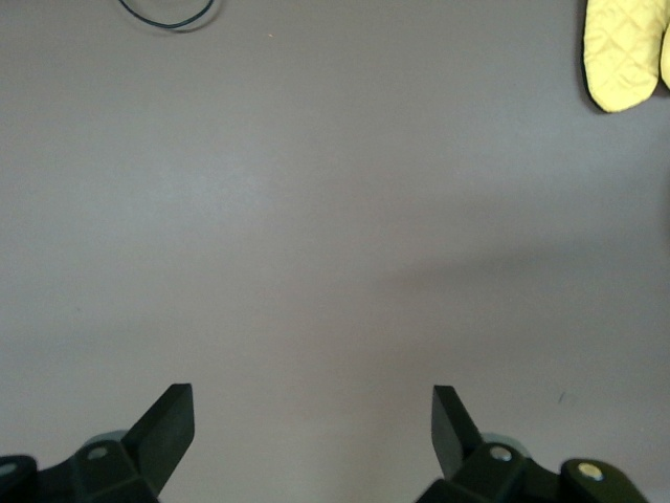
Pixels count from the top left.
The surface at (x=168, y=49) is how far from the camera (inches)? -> 21.9
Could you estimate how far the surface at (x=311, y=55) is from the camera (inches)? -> 21.9
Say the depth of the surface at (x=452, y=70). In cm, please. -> 55.6
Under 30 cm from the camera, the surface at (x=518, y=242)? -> nope
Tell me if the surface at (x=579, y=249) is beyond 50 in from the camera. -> nope
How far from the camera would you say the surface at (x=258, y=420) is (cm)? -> 63.1
